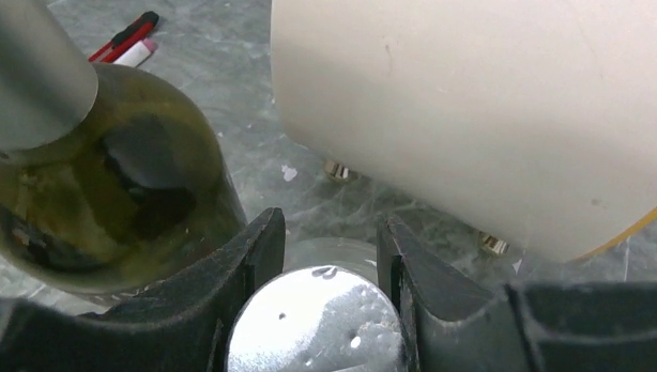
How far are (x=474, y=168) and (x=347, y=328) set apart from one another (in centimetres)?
13.2

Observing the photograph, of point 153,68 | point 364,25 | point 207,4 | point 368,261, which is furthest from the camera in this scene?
point 207,4

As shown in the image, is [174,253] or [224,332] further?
[174,253]

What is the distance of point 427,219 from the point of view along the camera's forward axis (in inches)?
13.51

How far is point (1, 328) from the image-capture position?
0.037 metres

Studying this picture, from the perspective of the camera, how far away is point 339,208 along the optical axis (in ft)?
1.130

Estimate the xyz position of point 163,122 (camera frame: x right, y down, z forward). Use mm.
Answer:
(-47, -18, 135)

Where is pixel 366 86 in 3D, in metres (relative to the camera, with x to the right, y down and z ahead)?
(0.016, -0.041, 0.187)

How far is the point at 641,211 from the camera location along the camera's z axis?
0.167 m

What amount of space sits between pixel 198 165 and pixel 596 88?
0.131 meters

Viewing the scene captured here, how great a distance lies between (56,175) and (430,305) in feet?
0.325

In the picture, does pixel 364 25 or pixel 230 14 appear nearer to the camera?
pixel 364 25

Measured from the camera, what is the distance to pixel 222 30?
16.07 inches

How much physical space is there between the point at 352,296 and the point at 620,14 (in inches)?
4.90

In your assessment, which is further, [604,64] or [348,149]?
[348,149]

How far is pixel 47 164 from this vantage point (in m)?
0.118

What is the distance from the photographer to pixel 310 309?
0.277 ft

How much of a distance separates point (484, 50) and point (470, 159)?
0.051m

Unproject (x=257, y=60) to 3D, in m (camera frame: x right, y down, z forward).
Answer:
(-0.061, -0.108, 0.396)

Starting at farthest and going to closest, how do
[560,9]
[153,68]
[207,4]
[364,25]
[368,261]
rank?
1. [207,4]
2. [153,68]
3. [368,261]
4. [364,25]
5. [560,9]

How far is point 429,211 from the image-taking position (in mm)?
346

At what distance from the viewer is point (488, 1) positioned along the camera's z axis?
0.490 ft

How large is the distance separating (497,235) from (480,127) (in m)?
0.095
